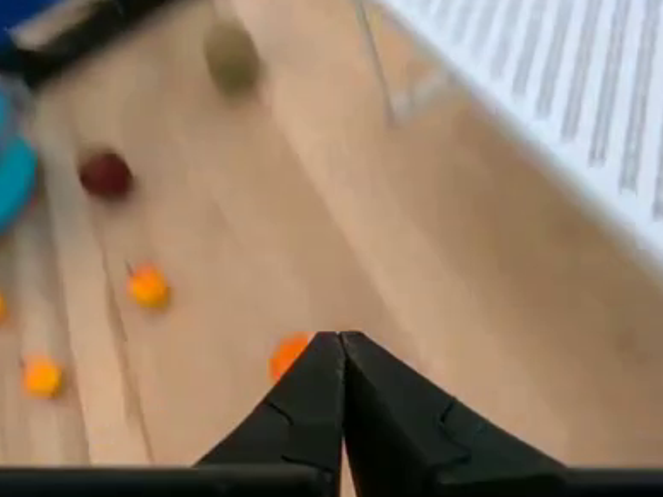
farther object (point (72, 453) | point (282, 446)) ... point (72, 453)
point (571, 274) depth from viewpoint ... 341 mm
Euclidean distance point (282, 446) to point (434, 163) ... 371 mm
depth to point (479, 304) ... 349 mm
camera proximity point (253, 48) vs point (96, 96) ... point (253, 48)
lens-to-point (434, 163) distance ... 413 mm
